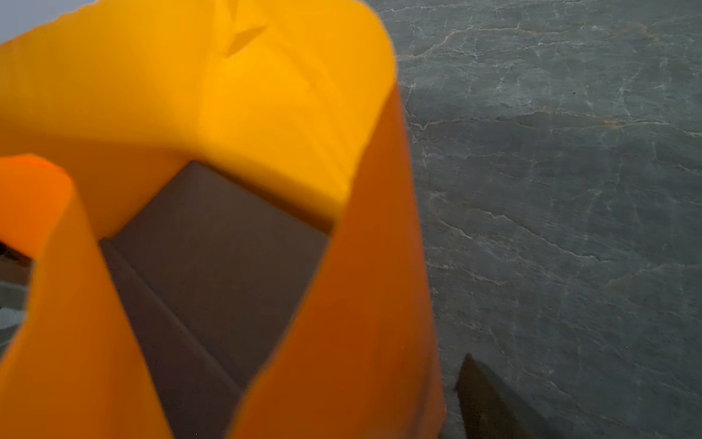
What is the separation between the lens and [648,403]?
0.189 metres

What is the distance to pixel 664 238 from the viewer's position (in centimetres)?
22.1

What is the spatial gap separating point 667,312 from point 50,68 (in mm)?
289

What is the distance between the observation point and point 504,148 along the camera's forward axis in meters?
0.275

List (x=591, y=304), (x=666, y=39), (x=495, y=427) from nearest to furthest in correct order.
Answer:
(x=495, y=427) < (x=591, y=304) < (x=666, y=39)

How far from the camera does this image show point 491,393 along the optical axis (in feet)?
0.294

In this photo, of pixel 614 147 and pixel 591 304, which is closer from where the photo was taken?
pixel 591 304

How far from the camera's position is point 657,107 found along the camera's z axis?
0.261m

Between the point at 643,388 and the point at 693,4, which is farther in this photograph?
the point at 693,4

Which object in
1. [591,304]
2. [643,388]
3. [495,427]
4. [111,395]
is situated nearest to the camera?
[111,395]

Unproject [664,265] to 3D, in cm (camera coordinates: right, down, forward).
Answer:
(16.3, 2.1, 21.5)

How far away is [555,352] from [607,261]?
0.059m

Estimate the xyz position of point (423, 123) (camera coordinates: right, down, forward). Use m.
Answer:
(0.061, -0.079, 0.310)

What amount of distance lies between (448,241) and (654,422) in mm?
118

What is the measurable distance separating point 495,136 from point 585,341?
141 mm

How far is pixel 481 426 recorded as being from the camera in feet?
0.309

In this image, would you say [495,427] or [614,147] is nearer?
[495,427]

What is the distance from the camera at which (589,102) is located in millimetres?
275

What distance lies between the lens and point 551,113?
0.280 metres

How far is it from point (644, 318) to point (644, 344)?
1.2 centimetres

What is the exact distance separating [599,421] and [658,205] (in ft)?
0.397

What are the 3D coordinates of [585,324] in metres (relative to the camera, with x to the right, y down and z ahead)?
(0.120, 0.050, 0.210)

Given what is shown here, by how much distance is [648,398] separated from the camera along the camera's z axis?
0.624 ft
